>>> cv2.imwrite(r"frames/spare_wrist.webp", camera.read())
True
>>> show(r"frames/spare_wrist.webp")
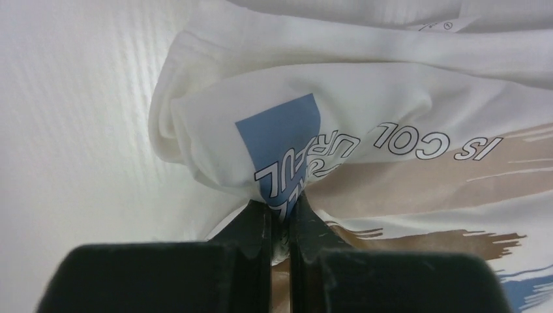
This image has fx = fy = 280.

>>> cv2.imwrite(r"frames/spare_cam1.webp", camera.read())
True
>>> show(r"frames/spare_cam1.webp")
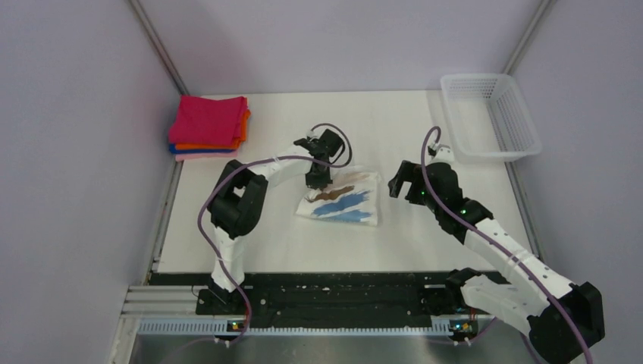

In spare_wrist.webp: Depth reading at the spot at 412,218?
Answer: Depth: 14.2 centimeters.
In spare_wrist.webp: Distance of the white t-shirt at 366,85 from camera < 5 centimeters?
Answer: No
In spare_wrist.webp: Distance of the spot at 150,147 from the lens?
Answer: 15.0 centimeters from the camera.
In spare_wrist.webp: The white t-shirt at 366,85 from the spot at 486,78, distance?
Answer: Estimated: 5.5 centimeters.
